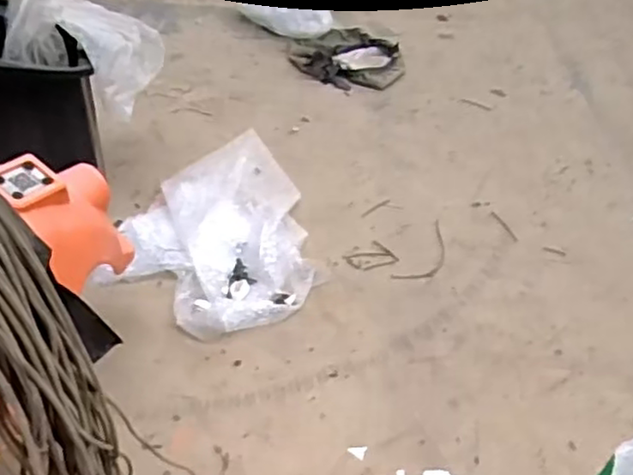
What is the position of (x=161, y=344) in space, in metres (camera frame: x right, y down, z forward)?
(-0.230, 0.158, 0.980)

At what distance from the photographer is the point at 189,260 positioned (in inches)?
42.60

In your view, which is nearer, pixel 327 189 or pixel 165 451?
pixel 165 451

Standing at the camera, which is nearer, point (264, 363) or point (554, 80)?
point (264, 363)

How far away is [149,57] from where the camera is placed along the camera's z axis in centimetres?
113.4

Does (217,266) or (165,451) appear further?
(217,266)

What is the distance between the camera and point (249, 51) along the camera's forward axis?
1.73 meters

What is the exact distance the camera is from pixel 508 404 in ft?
3.12

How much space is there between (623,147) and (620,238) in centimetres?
36.1

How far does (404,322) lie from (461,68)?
3.163ft

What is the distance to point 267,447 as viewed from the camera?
0.86 meters

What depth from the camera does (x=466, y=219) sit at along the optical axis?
1.25m

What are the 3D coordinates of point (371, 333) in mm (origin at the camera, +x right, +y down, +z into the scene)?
(85, 148, 1021)

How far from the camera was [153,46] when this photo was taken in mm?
1133

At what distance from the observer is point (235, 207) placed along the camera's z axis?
1178mm

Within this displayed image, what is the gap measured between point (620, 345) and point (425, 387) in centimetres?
32.7

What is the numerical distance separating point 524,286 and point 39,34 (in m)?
0.90

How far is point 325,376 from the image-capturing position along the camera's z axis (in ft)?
3.14

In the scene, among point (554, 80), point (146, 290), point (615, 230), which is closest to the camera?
point (146, 290)

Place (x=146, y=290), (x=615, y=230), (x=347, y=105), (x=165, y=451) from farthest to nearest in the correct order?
1. (x=347, y=105)
2. (x=615, y=230)
3. (x=146, y=290)
4. (x=165, y=451)

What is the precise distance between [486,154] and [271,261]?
593 millimetres

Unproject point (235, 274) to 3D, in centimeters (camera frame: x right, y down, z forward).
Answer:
(-13.4, 6.2, 109.2)

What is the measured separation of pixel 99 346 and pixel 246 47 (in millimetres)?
1281
